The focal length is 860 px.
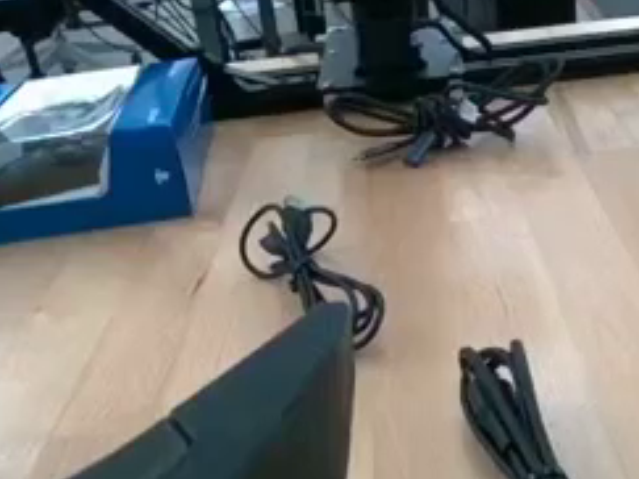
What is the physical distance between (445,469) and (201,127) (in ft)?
1.293

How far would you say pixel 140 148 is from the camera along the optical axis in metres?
0.561

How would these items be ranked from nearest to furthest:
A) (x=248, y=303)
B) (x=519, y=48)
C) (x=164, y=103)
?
(x=248, y=303) < (x=164, y=103) < (x=519, y=48)

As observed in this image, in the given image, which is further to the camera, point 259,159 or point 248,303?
point 259,159

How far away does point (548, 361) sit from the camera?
388 mm

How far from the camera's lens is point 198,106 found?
0.664 m

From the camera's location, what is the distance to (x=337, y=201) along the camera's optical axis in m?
0.568

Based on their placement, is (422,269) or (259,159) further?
(259,159)

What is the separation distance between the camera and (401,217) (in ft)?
1.754

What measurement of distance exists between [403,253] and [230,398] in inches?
16.50

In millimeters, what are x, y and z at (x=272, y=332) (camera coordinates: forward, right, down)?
(442, -22, 47)

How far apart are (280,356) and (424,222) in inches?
17.37

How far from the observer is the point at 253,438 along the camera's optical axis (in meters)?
0.070

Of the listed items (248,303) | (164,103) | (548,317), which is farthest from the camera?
(164,103)

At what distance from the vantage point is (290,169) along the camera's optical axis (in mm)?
632

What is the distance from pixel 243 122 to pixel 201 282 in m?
0.265

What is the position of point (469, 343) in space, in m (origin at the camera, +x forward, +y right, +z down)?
(0.410, 0.073, 0.050)

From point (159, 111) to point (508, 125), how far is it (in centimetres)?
24.7

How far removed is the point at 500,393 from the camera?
1.110 feet

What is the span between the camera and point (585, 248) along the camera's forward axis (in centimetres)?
46.7

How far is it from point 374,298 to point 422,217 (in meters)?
0.114

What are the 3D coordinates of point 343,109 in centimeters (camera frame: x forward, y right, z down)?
(68.4, 2.1, -10.5)
